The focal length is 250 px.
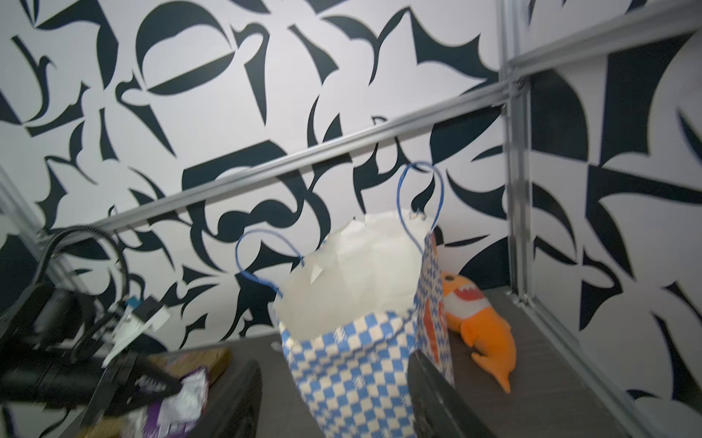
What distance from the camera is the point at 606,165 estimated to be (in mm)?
337

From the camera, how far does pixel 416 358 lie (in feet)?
0.268

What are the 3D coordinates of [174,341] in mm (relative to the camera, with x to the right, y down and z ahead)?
(-523, 359, 787)

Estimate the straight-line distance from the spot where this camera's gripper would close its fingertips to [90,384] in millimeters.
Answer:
420

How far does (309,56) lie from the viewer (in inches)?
19.05

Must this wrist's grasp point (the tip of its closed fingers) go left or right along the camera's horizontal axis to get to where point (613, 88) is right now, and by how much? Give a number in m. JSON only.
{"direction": "right", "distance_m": 0.344}

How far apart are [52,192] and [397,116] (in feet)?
2.886

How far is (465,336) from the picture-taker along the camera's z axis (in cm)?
45.6

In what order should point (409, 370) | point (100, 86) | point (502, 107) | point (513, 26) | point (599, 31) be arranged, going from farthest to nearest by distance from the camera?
point (100, 86) > point (502, 107) > point (513, 26) > point (599, 31) > point (409, 370)

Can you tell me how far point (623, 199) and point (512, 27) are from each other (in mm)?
318

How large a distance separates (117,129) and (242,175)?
317mm

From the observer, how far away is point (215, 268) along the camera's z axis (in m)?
0.677

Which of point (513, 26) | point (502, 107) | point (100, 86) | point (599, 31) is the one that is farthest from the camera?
point (100, 86)

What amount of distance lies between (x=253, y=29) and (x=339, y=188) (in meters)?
0.338

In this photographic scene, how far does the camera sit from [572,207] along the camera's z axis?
16.21 inches

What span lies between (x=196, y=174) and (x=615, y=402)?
0.874 meters

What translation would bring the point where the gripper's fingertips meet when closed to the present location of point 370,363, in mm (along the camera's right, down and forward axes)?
(31, 80, 146)

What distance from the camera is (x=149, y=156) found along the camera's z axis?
0.580 metres

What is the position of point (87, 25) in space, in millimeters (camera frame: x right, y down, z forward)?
(-510, -375, 500)

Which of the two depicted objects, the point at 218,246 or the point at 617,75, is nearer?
the point at 617,75

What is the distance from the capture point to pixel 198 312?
2.415ft

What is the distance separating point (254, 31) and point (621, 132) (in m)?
0.596

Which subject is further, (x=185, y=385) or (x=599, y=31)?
(x=185, y=385)

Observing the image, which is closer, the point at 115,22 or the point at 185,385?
the point at 185,385

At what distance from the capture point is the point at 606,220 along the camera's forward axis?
356mm

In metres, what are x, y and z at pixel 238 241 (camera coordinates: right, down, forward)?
(-0.259, 0.049, 0.639)

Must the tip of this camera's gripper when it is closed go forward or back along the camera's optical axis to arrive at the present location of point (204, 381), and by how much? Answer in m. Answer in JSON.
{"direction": "forward", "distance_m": 0.292}
